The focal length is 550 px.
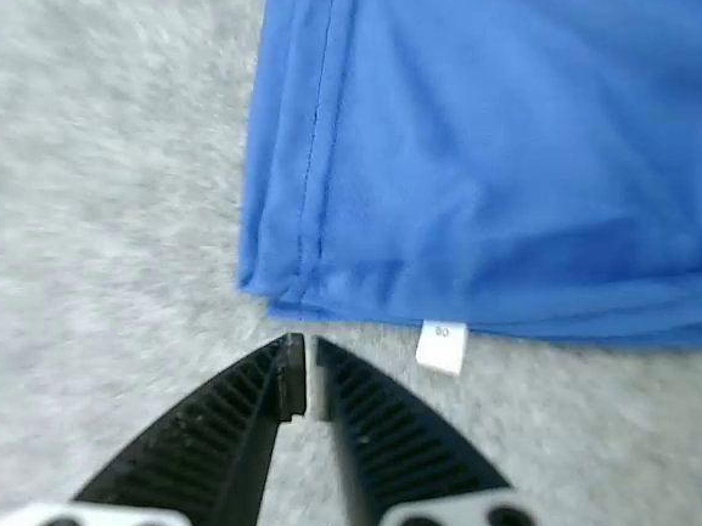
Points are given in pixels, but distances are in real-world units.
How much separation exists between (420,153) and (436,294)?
0.158ft

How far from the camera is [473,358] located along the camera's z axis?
0.652 feet

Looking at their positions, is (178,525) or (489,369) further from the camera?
(489,369)

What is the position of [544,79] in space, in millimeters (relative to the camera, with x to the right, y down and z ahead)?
(62, -59, 182)

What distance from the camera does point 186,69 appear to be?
0.179 metres

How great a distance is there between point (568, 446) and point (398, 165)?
0.388ft

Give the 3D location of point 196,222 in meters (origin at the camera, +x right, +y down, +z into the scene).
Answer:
(-0.053, -0.014, 0.188)

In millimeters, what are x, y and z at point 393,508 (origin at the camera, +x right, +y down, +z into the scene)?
(6, 35, 80)

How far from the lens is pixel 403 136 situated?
0.605ft

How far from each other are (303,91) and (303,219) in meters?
0.042

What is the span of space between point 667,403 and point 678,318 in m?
0.033

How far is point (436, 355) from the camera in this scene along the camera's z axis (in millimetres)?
196

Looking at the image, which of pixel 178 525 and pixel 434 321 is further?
pixel 434 321

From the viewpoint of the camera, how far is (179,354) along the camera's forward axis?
19.5cm

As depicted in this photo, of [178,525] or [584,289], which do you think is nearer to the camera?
[178,525]

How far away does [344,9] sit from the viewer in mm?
176

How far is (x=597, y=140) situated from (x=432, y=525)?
0.493ft

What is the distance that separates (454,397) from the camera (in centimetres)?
20.1

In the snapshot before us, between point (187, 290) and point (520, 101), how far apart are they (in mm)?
129

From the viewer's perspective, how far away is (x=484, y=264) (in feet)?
0.624

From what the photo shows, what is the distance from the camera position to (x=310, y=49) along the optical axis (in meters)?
0.179
